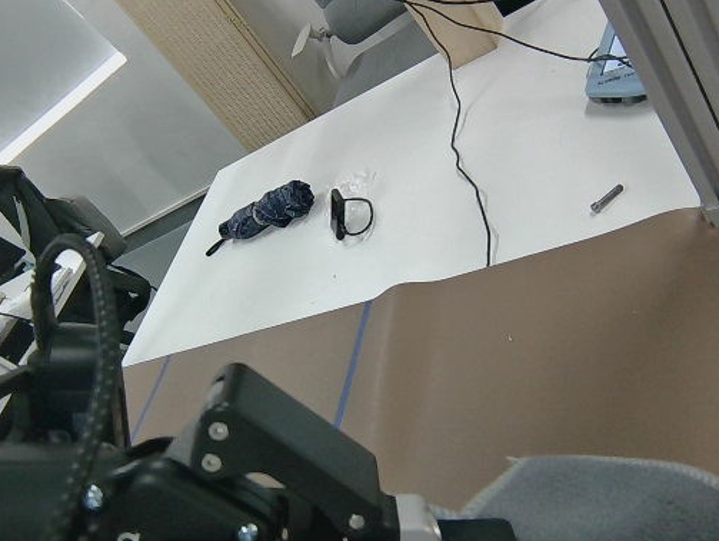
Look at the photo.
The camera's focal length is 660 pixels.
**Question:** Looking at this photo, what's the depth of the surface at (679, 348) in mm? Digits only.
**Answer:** 486

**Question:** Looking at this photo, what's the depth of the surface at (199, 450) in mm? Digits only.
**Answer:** 179

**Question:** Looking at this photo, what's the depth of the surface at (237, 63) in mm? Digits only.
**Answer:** 2518

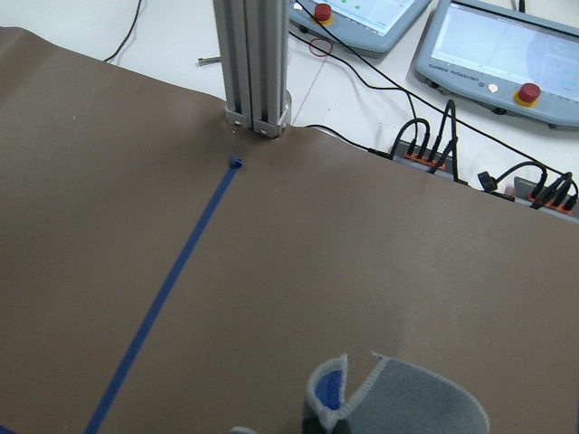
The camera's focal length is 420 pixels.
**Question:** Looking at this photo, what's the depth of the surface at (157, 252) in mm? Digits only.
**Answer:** 427

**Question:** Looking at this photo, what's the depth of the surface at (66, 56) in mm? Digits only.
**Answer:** 550

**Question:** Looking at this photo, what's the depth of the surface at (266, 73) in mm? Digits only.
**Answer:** 413

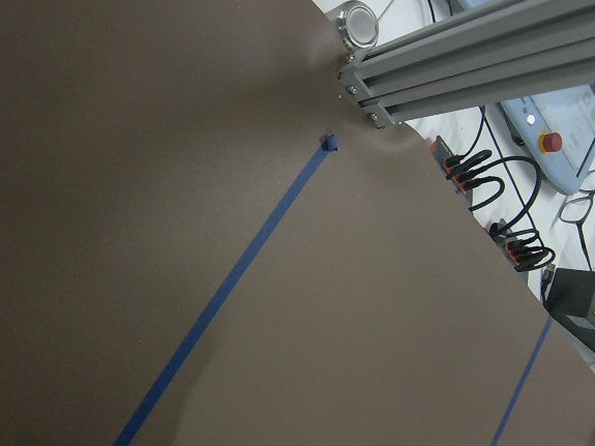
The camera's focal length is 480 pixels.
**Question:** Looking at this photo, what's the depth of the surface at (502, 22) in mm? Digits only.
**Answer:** 290

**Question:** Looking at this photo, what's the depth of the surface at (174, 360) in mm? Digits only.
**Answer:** 347

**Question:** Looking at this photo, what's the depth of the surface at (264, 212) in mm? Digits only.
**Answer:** 385

